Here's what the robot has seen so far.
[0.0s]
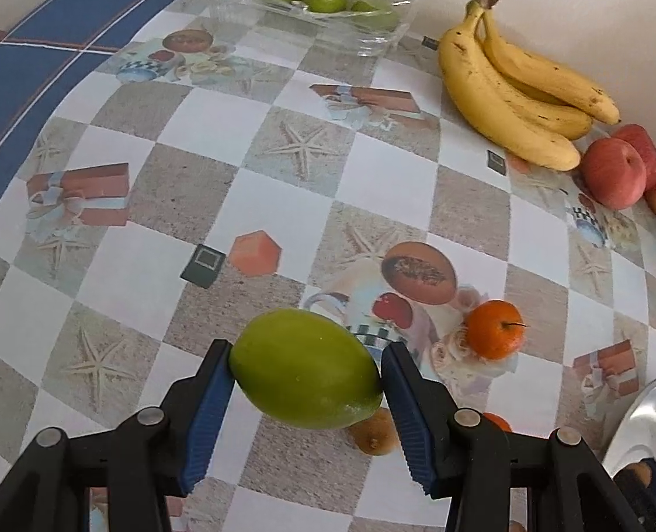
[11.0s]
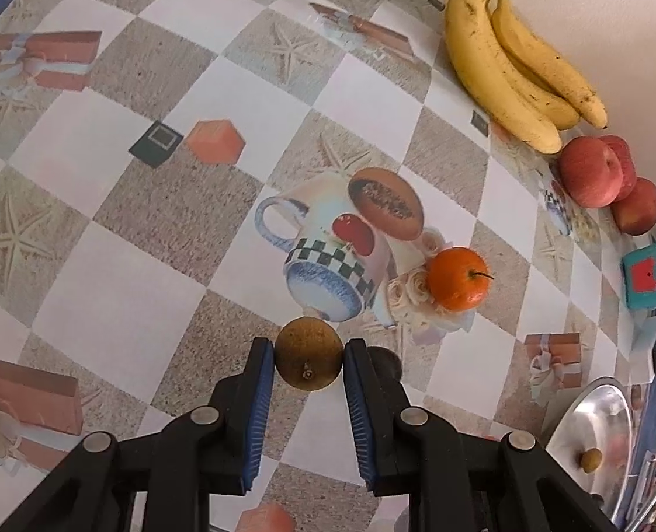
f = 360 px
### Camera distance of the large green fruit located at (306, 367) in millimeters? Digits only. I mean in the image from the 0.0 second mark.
101

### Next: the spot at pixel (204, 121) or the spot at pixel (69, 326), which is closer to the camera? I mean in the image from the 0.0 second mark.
spot at pixel (69, 326)

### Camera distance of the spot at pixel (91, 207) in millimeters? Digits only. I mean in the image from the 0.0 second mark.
202

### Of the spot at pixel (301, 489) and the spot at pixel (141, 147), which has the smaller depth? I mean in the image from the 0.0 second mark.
spot at pixel (301, 489)

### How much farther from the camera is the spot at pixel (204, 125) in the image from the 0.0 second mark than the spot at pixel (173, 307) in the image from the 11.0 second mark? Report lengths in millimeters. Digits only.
84

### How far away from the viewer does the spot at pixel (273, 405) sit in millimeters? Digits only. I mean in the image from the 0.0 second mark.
103

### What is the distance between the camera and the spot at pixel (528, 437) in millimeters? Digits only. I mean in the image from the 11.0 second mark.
68

